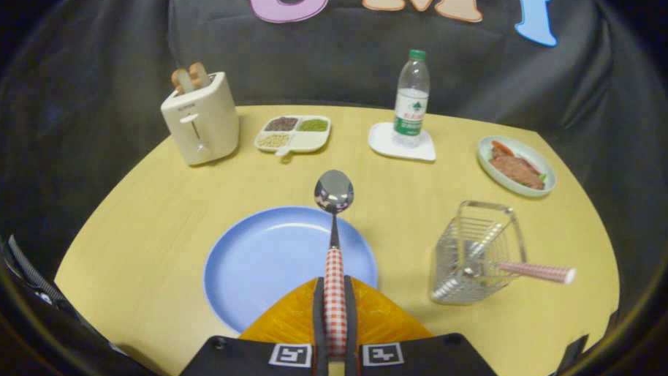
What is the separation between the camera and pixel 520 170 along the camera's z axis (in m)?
0.373

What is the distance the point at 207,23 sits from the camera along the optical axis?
0.520 m

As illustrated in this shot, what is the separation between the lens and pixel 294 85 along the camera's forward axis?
2.295 feet

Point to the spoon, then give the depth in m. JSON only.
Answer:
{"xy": [334, 205], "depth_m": 0.215}

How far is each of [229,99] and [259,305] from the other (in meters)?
0.516

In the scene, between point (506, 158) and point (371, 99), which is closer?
point (506, 158)

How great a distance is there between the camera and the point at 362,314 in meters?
0.097

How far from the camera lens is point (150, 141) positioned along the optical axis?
28.41 inches

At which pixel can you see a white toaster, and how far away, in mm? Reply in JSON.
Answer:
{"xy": [201, 118], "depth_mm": 394}

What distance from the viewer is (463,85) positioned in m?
0.579

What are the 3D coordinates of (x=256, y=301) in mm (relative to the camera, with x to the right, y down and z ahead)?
(-93, 155, 245)

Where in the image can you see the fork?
[532,271]

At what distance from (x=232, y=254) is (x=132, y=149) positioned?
0.780 meters

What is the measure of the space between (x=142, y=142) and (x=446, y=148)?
1021mm

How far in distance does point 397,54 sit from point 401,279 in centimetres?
64.3

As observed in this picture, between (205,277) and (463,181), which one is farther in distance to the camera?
(463,181)

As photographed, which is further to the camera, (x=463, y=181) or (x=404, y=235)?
(x=463, y=181)

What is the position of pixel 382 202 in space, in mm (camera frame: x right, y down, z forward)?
(78, 28, 377)

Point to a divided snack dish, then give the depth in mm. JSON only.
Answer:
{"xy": [294, 132], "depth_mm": 528}

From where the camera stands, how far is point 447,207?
0.363m

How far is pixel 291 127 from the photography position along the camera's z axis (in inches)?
21.55

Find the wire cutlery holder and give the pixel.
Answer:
[476, 250]

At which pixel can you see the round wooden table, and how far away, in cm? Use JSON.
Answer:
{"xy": [149, 235], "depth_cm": 32.1}
